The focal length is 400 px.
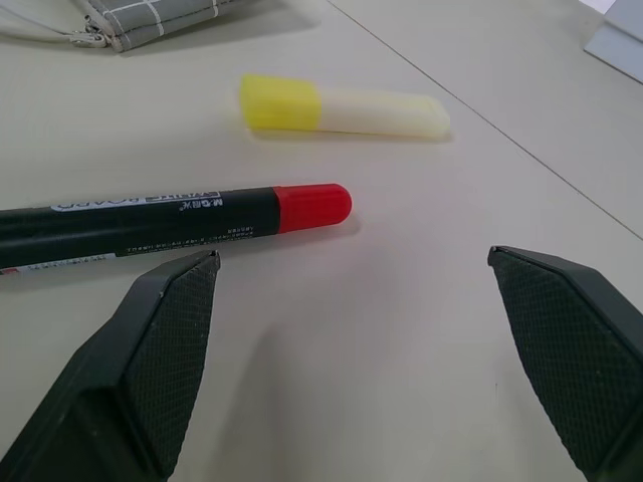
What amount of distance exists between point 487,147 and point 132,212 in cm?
19.0

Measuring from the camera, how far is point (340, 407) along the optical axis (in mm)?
113

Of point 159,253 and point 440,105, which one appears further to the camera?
point 440,105

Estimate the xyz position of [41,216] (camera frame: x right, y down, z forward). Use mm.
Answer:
(-77, -7, 110)

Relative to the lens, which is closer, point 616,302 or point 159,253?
point 616,302

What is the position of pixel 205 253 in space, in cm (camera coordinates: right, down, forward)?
(-2.6, 0.3, 9.4)

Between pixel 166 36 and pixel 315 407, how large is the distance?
0.627 feet

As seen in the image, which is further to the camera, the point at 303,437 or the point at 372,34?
the point at 372,34

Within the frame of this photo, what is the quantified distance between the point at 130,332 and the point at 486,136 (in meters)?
0.23

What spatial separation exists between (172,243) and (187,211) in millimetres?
11

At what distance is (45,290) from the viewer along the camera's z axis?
114 mm

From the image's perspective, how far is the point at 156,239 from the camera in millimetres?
122

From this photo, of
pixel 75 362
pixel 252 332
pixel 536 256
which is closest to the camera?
pixel 75 362

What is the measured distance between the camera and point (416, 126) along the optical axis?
207 millimetres

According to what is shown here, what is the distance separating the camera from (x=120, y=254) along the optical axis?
0.12 metres

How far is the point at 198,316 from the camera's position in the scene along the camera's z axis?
8.5 centimetres

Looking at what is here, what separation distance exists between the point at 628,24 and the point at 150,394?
47.4 centimetres

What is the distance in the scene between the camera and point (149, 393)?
0.06 metres

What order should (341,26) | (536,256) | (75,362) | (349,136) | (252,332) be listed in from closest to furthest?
(75,362), (536,256), (252,332), (349,136), (341,26)

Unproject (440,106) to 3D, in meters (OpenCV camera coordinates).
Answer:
(0.070, -0.075, 0.223)

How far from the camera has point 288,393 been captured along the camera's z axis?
11.2 cm

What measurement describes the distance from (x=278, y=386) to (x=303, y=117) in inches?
4.70

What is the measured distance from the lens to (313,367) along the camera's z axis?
0.12 meters
